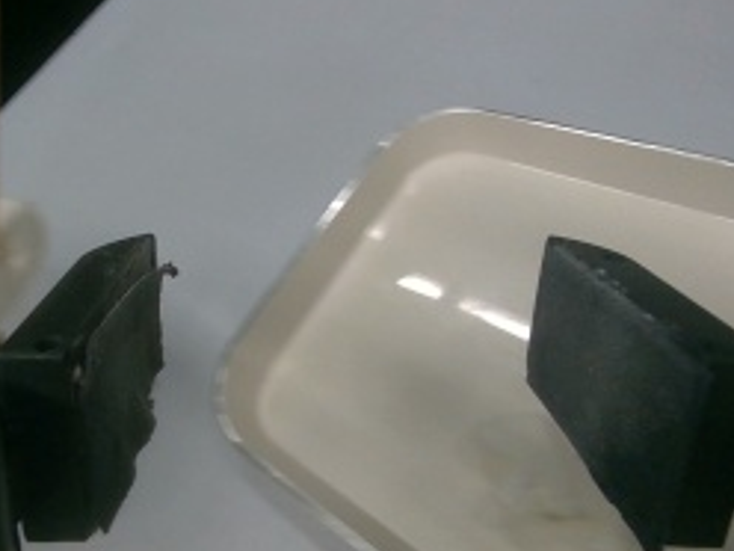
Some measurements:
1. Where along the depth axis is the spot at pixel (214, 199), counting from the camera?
29.8 cm.
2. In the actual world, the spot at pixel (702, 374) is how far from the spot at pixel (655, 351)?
0.8 cm.
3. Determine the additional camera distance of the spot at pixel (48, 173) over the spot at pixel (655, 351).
28.4 cm.
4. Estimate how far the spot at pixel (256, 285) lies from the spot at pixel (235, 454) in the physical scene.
7.0 cm.
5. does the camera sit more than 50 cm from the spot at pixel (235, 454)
No.
